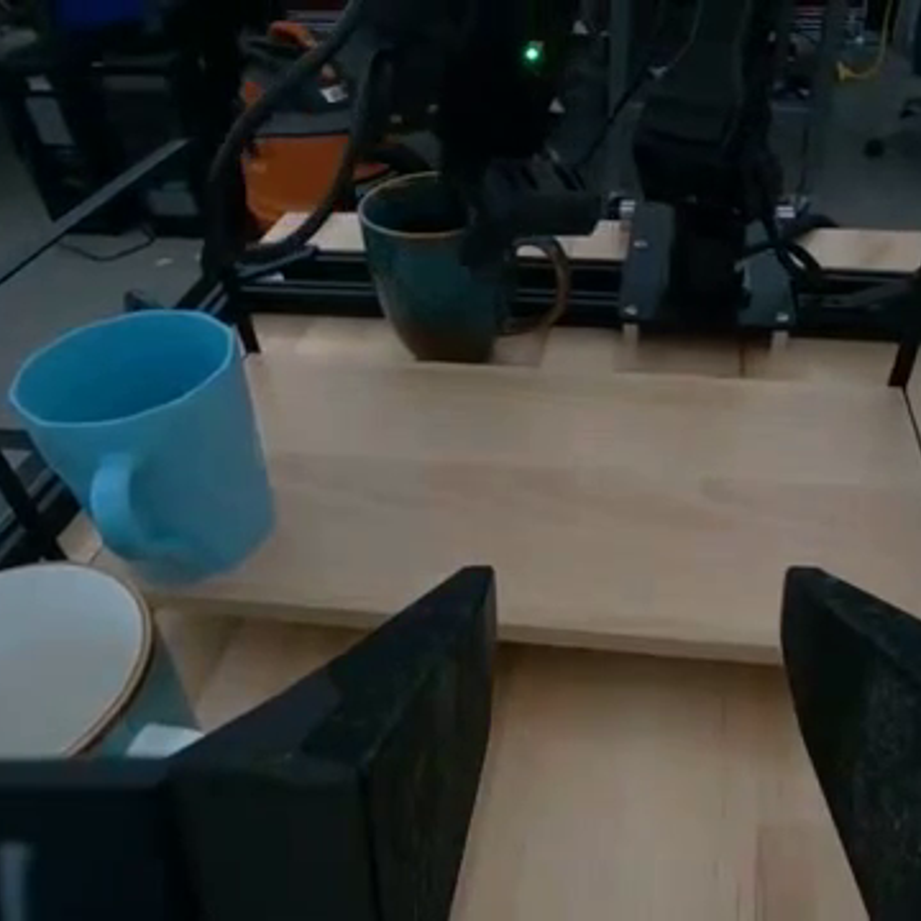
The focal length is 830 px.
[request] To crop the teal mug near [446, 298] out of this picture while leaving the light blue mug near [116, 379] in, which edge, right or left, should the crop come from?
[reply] Right.
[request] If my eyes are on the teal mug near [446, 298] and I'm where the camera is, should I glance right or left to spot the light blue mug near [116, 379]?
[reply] Left.
